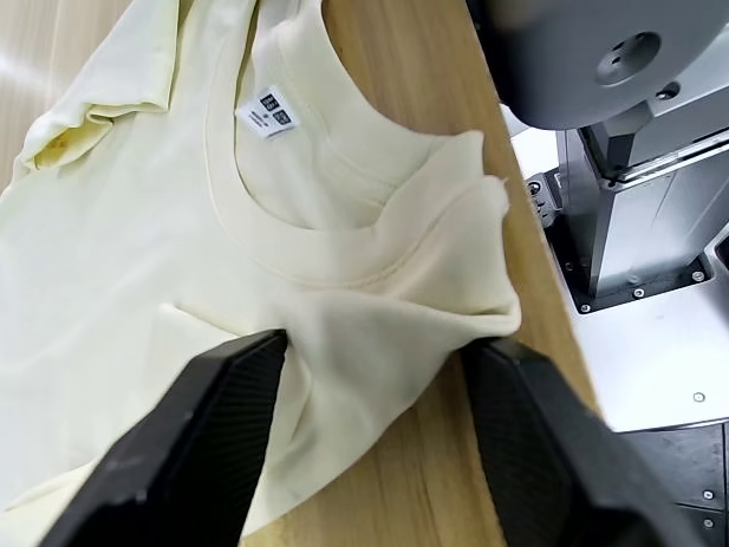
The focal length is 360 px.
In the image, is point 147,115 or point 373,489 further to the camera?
point 147,115

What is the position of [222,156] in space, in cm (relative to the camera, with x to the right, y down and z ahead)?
(-6.3, -5.2, 16.4)

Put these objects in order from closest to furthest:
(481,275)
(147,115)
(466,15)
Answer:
(481,275)
(466,15)
(147,115)

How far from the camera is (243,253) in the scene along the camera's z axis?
14.6 centimetres

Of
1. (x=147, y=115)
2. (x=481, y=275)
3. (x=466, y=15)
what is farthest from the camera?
(x=147, y=115)

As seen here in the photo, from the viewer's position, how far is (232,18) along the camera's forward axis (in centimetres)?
18.5

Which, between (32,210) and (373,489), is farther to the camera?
(32,210)

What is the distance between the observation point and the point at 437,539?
0.095 metres

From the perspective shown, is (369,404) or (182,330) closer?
(369,404)

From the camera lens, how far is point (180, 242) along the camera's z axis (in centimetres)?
17.0

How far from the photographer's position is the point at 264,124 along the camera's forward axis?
0.533 feet

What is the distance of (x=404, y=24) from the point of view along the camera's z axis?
0.138 metres

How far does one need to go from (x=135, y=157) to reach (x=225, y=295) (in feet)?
0.402

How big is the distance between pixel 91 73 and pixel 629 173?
13.66 inches

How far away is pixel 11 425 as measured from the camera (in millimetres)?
204

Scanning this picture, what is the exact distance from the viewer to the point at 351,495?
0.107 m

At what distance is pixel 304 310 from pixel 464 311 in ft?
0.144

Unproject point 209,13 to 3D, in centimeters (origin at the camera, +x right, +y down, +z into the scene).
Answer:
(-8.1, -13.6, 19.8)

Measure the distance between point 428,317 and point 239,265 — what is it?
92mm

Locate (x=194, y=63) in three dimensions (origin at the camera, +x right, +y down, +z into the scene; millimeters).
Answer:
(-91, -113, 201)

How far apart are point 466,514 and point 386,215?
0.086 meters

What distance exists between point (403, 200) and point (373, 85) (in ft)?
0.190

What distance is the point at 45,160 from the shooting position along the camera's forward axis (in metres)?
0.241
